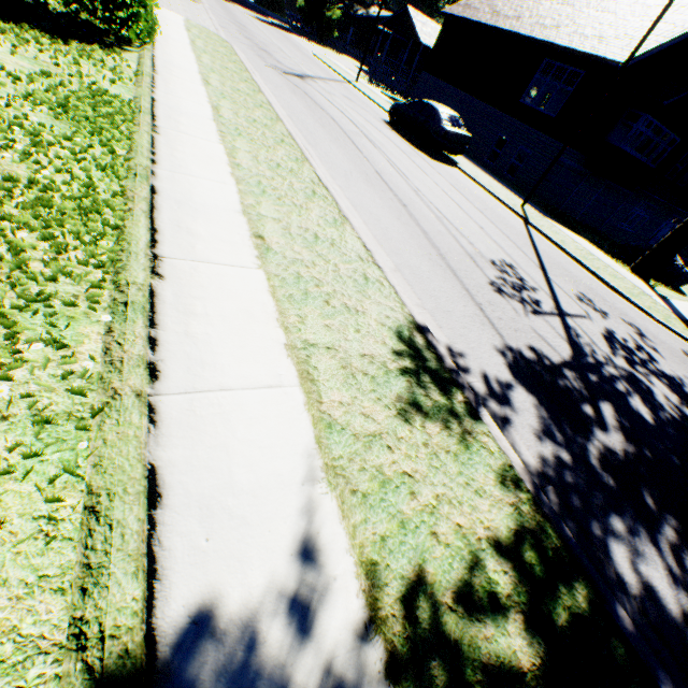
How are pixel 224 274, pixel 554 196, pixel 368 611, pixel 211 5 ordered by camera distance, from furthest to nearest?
1. pixel 211 5
2. pixel 554 196
3. pixel 224 274
4. pixel 368 611

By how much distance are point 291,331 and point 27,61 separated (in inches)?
299

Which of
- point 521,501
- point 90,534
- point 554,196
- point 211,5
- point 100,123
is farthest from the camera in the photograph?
point 211,5

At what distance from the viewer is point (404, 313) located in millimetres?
4680

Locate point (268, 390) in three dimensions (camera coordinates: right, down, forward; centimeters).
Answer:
(-65, 40, 295)

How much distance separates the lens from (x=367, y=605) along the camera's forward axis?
209 cm

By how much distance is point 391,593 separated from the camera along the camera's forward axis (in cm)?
218

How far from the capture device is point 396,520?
254 cm

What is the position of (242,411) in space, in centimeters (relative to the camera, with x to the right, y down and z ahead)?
(-80, 53, 271)

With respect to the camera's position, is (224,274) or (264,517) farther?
(224,274)

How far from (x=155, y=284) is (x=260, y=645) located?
2.99 meters

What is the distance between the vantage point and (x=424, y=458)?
3.04 meters

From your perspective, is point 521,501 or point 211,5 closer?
point 521,501

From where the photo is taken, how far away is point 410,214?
26.9 ft

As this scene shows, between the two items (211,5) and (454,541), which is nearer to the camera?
(454,541)

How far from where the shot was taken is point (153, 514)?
2.02m

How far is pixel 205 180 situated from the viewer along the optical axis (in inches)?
209

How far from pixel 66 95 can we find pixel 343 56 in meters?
53.4

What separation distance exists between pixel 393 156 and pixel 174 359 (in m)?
12.1

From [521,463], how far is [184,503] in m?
3.09

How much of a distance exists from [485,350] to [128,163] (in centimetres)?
578

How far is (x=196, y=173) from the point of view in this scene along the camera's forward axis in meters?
5.33

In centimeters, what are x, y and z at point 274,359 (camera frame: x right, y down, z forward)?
(-65, 15, 322)
